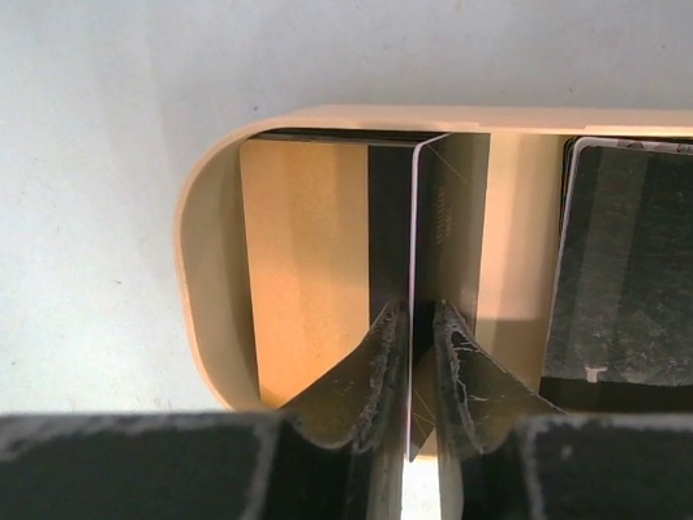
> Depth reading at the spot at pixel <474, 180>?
16.5 cm
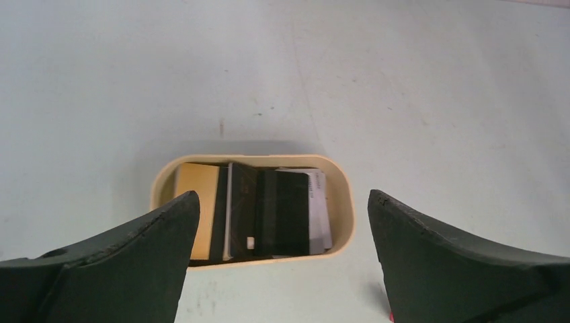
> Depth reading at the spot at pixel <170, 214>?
11.1 cm
